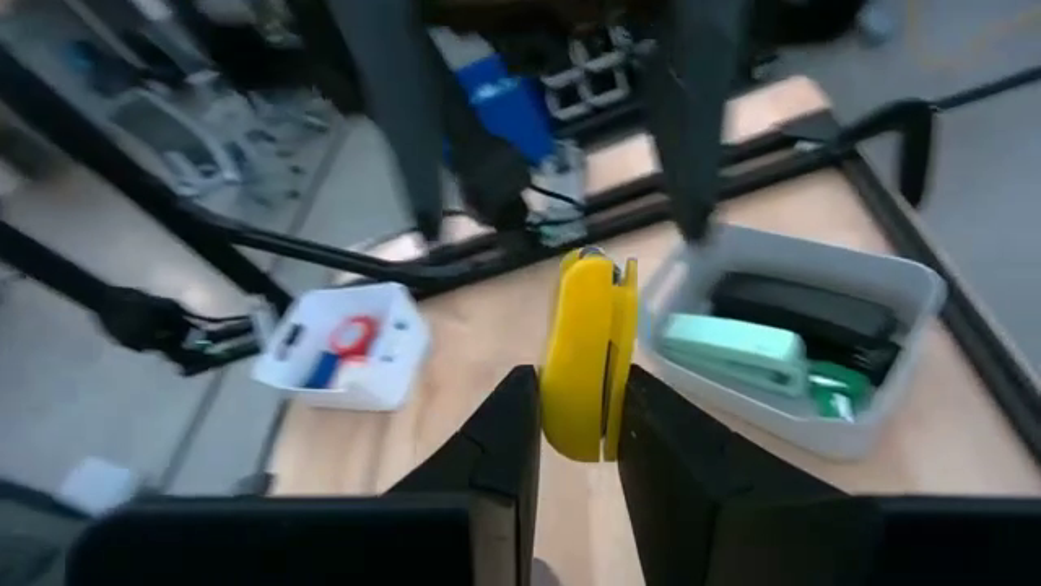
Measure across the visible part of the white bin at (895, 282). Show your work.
Actual size ≈ 19.9 cm
Edges: (655, 273), (910, 375)
Size in pixels = √((910 - 655)² + (375 - 273)²) = 275 px
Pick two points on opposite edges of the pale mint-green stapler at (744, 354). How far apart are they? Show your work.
Actual size ≈ 11.5 cm
Edges: (663, 339), (805, 366)
Size in pixels = √((805 - 663)² + (366 - 339)²) = 145 px
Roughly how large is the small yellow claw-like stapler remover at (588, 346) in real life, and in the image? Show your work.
Actual size ≈ 3.6 cm
Edges: (570, 457), (603, 255)
Size in pixels = √((603 - 570)² + (457 - 255)²) = 205 px
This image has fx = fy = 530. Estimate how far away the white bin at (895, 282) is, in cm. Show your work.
Depth = focal length × actual size / size in pixels = 530 × 19.9 / 275 = 38.4 cm
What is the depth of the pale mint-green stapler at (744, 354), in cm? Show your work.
Depth = focal length × actual size / size in pixels = 530 × 11.5 / 145 = 42.0 cm
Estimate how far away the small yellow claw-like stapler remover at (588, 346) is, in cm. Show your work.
Depth = focal length × actual size / size in pixels = 530 × 3.6 / 205 = 9.3 cm
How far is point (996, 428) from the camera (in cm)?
35.3
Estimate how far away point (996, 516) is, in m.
0.035
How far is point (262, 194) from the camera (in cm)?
356.3
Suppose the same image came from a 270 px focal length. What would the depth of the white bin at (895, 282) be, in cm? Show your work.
Depth = focal length × actual size / size in pixels = 270 × 19.9 / 275 = 19.5 cm
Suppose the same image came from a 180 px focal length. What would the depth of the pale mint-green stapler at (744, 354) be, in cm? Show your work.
Depth = focal length × actual size / size in pixels = 180 × 11.5 / 145 = 14.3 cm
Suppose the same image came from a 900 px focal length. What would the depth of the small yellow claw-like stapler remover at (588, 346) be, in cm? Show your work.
Depth = focal length × actual size / size in pixels = 900 × 3.6 / 205 = 15.8 cm
